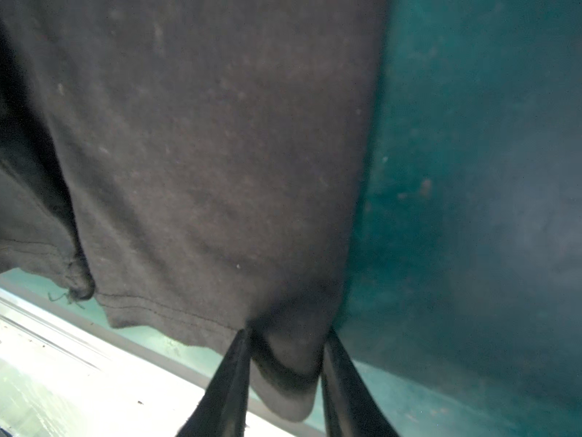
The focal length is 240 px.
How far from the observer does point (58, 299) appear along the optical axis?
0.539ft

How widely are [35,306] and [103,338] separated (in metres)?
0.067

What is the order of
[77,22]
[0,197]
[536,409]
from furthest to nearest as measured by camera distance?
[0,197], [536,409], [77,22]

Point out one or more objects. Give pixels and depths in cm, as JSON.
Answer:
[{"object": "black t-shirt", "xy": [195, 151], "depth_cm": 6.9}]

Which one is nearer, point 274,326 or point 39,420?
point 274,326

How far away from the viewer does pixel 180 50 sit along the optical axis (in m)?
0.058

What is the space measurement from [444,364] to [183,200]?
0.101 metres

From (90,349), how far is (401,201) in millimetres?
233

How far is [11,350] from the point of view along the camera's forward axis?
243 mm

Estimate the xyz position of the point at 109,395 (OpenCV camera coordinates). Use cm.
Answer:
(-15.5, 14.0, 20.9)

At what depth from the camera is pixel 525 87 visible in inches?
1.95

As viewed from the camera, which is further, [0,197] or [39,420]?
[39,420]

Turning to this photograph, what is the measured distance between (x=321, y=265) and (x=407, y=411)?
0.243ft

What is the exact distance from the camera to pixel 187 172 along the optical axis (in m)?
0.073

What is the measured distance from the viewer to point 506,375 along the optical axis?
0.267 ft

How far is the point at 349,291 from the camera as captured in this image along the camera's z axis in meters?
0.085

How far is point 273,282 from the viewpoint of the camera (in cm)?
8.3

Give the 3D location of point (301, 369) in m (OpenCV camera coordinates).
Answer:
(0.004, 0.053, 0.095)
